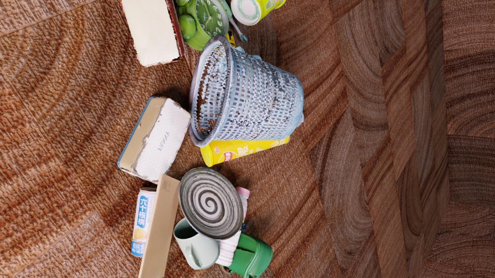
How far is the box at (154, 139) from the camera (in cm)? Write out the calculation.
Edge pixels: (174, 100), (136, 176)
Actual size across the view ≈ 17.4 cm
Size in the image = √((174 − 136)² + (176 − 100)²) = 85 px
Focal length ≈ 350 px
Depth = focal length × actual size ÷ size in the image = 350 × 17.4 ÷ 85 = 71.6 cm
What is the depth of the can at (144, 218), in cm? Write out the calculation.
Edge pixels: (148, 187), (134, 256)
Actual size across the view ≈ 14.5 cm
Size in the image = √((148 − 134)² + (256 − 187)²) = 70 px
Depth = focal length × actual size ÷ size in the image = 350 × 14.5 ÷ 70 = 72.5 cm
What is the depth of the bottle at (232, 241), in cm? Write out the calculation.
Edge pixels: (245, 188), (221, 265)
Actual size across the view ≈ 20.7 cm
Size in the image = √((245 − 221)² + (265 − 188)²) = 81 px
Depth = focal length × actual size ÷ size in the image = 350 × 20.7 ÷ 81 = 89.4 cm
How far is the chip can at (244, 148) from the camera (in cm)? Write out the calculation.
Edge pixels: (204, 162), (289, 135)
Actual size across the view ≈ 21.6 cm
Size in the image = √((289 − 204)² + (162 − 135)²) = 89 px
Depth = focal length × actual size ÷ size in the image = 350 × 21.6 ÷ 89 = 84.9 cm
